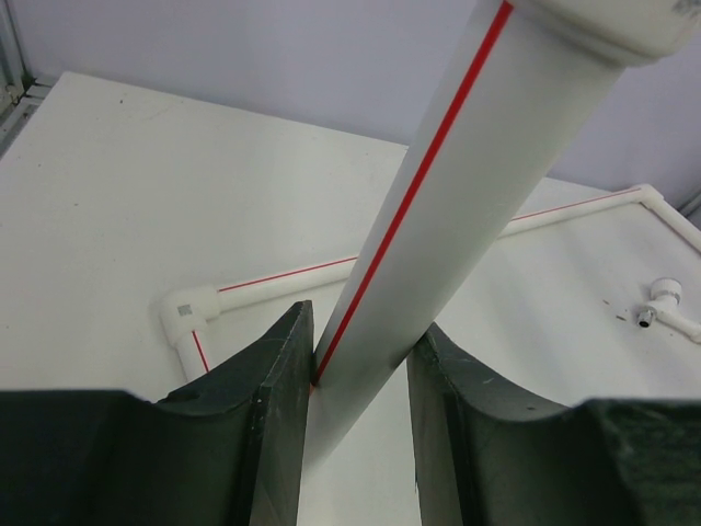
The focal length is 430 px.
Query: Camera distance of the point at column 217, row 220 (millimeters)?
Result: From the lens, the point at column 217, row 220 is about 481 millimeters away.
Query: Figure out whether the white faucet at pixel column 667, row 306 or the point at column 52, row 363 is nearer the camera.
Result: For the point at column 52, row 363 versus the white faucet at pixel column 667, row 306, closer to the camera is the point at column 52, row 363.
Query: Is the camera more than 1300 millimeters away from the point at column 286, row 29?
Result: no
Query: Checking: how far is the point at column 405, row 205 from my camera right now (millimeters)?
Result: The point at column 405, row 205 is at a depth of 84 millimeters.
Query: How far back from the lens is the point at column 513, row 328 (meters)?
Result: The camera is separated from the point at column 513, row 328 by 0.512 meters.
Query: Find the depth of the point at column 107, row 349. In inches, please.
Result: The z-distance from the camera to the point at column 107, row 349 is 14.0 inches.
